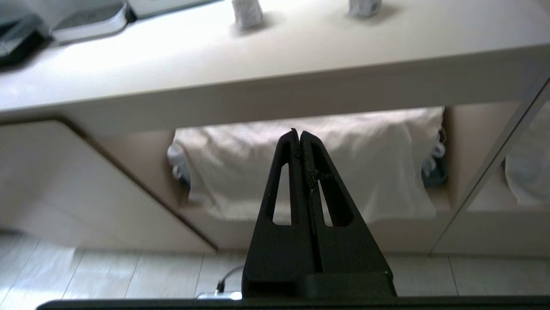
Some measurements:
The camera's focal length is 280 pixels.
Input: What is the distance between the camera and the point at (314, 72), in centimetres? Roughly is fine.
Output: Somewhere near 40cm.
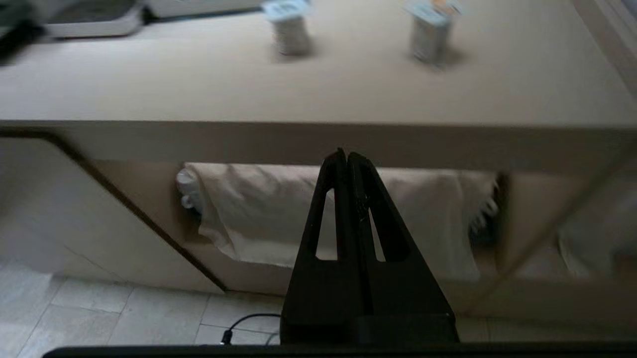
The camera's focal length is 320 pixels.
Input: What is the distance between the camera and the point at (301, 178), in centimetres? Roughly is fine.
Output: Somewhere near 77cm.
